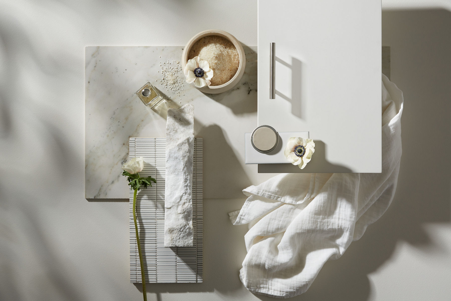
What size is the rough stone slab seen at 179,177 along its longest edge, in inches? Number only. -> 10.3
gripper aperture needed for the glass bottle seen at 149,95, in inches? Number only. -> 1.5
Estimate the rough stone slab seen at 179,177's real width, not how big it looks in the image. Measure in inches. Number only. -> 1.9
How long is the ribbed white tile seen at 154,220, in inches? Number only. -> 11.4
